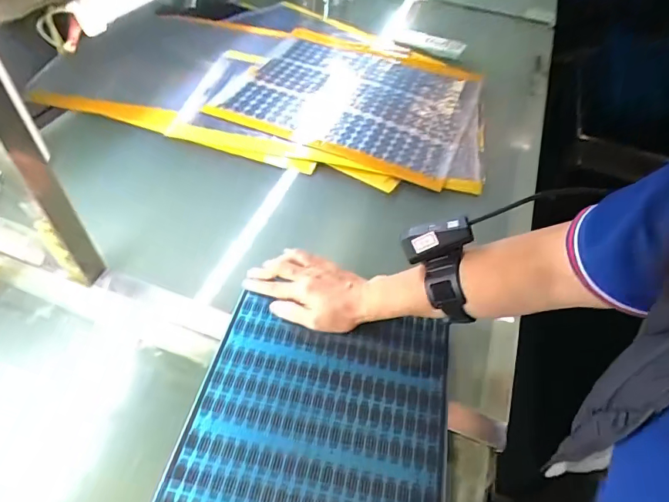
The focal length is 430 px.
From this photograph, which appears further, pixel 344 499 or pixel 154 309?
pixel 154 309

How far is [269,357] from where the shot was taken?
483mm

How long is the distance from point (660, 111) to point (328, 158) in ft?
3.405

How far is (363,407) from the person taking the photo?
1.484 ft

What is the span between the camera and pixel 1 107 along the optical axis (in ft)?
1.172

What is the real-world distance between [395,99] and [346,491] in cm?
68.9

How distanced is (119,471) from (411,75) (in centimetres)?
86.5

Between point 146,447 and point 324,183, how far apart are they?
445 mm

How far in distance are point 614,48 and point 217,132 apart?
0.958 meters

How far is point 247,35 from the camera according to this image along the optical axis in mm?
980

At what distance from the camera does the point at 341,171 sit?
2.322ft

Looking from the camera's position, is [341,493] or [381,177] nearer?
[341,493]

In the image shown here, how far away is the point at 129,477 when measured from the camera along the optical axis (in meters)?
0.399

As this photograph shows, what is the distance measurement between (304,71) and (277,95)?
0.119 meters

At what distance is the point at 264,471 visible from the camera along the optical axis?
0.407 meters

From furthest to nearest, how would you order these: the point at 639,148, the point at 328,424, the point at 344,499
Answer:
the point at 639,148
the point at 328,424
the point at 344,499

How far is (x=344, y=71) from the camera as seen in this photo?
930 mm

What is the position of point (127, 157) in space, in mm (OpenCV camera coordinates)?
(-358, -162, 753)

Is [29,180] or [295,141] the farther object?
[295,141]

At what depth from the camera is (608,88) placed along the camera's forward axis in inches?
44.48

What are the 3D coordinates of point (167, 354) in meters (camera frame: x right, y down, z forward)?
(-0.185, 0.115, 0.482)

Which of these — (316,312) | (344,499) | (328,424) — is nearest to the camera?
(344,499)

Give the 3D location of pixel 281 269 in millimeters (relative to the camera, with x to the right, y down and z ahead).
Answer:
(-65, 23, 533)
